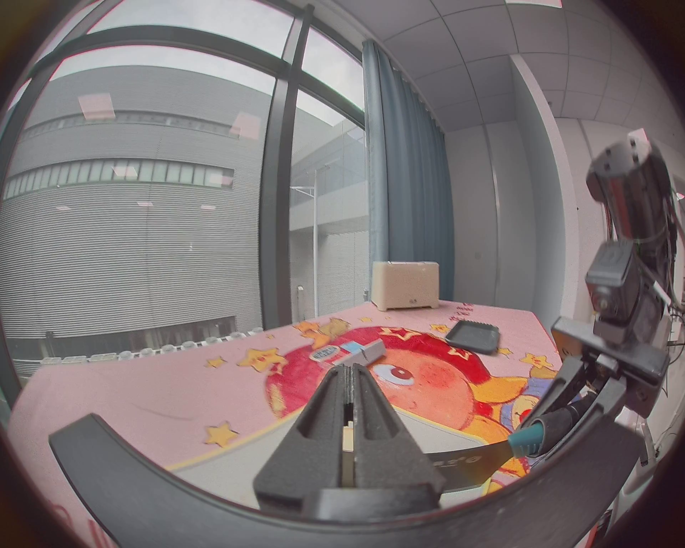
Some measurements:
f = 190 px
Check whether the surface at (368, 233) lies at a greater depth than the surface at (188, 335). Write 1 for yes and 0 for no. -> 1
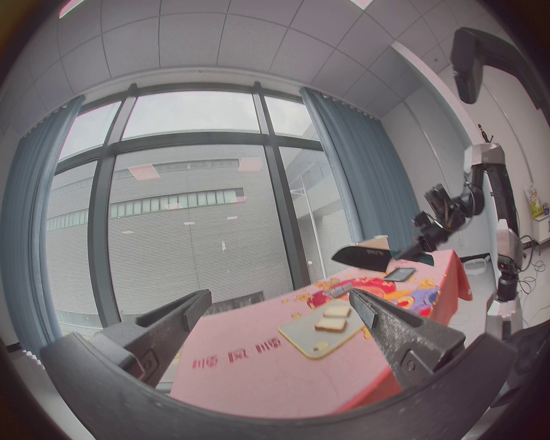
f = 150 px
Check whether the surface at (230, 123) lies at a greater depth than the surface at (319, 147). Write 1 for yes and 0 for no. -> 0
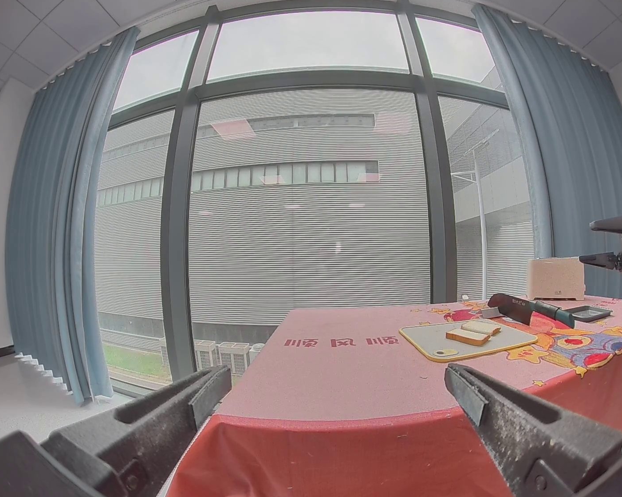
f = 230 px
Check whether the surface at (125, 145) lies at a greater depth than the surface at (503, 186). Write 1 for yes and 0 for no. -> 1
